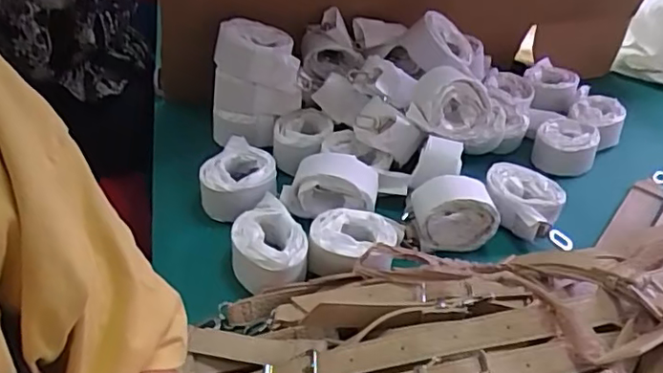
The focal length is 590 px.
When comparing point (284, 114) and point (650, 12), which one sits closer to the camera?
point (284, 114)

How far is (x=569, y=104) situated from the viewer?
2.894 ft

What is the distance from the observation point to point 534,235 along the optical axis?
682mm

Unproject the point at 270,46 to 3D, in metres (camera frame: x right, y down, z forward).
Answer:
(-0.075, -0.174, 0.729)

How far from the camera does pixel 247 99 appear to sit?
770mm

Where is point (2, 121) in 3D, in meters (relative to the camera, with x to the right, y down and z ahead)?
(-0.140, -0.028, 0.251)

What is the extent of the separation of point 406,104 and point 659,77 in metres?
0.629

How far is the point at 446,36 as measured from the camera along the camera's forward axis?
815 millimetres

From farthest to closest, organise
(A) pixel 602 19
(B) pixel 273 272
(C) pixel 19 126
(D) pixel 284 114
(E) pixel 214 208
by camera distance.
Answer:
(A) pixel 602 19 → (D) pixel 284 114 → (E) pixel 214 208 → (B) pixel 273 272 → (C) pixel 19 126

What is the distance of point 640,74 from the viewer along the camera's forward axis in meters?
1.078

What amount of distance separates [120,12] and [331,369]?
2.673ft

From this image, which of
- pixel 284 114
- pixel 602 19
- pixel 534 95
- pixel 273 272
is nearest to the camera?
pixel 273 272

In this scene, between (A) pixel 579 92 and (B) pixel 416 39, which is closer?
(B) pixel 416 39

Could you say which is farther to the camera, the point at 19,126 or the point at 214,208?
the point at 214,208

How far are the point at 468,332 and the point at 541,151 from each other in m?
0.442

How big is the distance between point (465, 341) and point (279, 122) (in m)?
0.420

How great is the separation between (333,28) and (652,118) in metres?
0.574

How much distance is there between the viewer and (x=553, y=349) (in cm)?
41.3

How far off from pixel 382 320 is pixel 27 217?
0.995 feet

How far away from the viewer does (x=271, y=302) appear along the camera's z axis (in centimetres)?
56.2

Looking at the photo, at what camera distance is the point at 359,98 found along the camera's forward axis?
0.757 meters

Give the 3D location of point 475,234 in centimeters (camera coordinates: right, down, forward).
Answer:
(16.1, 5.4, 65.9)

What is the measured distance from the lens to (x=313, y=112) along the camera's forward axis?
79.3 centimetres
